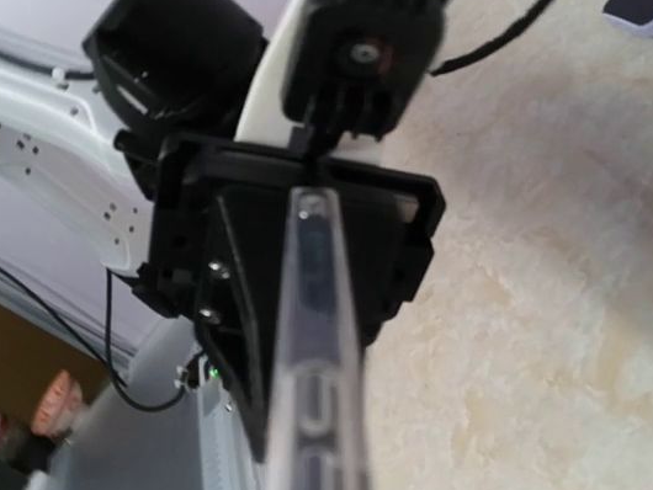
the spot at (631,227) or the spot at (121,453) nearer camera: The spot at (631,227).
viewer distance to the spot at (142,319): 90.9 cm.
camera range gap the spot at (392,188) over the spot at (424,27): 6.4 cm.
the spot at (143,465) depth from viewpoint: 67.2 cm.
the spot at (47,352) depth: 160.4 cm.
